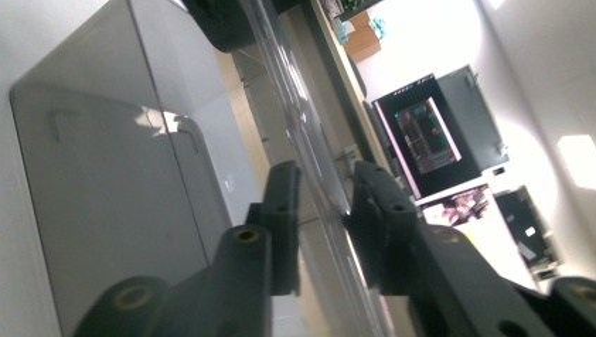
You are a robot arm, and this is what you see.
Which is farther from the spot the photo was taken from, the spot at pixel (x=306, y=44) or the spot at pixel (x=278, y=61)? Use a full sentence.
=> Ranking the spot at pixel (x=306, y=44) and the spot at pixel (x=278, y=61) by depth, the farther comes out as the spot at pixel (x=306, y=44).
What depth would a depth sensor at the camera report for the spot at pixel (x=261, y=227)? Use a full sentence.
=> The distance between the lens and the spot at pixel (x=261, y=227) is 0.07 meters.
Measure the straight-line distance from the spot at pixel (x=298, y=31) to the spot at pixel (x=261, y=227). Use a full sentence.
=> The real-world distance between the spot at pixel (x=298, y=31) and the spot at pixel (x=261, y=227) is approximately 1.59 meters.
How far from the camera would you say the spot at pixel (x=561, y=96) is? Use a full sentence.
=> Looking through the camera, the spot at pixel (x=561, y=96) is about 3.12 meters away.
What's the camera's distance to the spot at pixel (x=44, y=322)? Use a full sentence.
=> From the lens, the spot at pixel (x=44, y=322) is about 0.15 meters away.
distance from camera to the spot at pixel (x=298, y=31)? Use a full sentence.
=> The spot at pixel (x=298, y=31) lies at roughly 1.51 meters from the camera.
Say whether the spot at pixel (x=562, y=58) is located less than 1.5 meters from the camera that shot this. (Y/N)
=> N.
